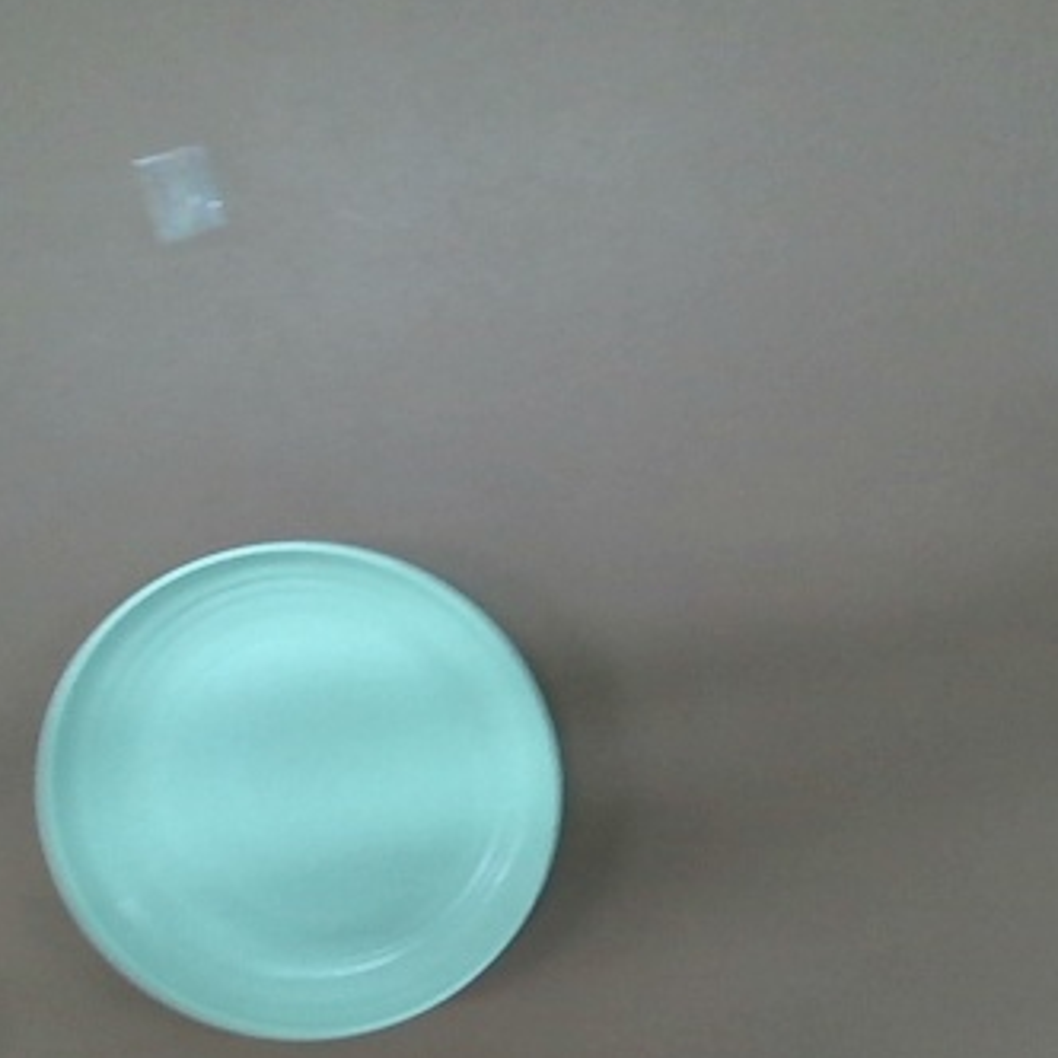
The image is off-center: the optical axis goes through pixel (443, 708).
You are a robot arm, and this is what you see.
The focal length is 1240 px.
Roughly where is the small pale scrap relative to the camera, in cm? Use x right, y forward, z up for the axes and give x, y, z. (-9.4, 44.6, 18.7)
